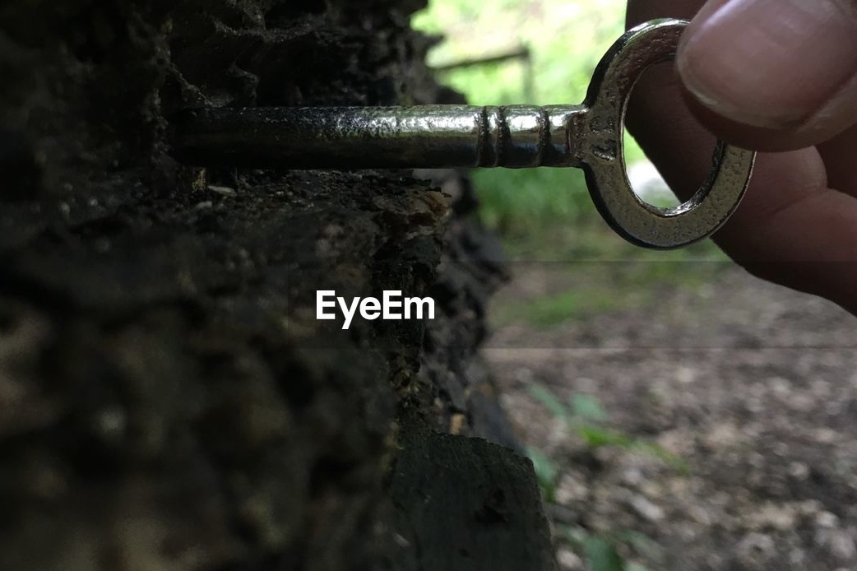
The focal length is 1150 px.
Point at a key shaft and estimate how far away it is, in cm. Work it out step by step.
Location: (485, 141)
Edges: (178, 128), (754, 154)
Span in the image = √((754 − 178)² + (154 − 128)²) = 577 px
Physical span ≈ 4.7 cm
Distance = focal length × physical span ÷ span in the image = 1150 × 4.7 ÷ 577 = 9.4 cm
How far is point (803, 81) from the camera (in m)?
0.091
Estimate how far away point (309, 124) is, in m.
0.092
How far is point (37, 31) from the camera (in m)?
0.073
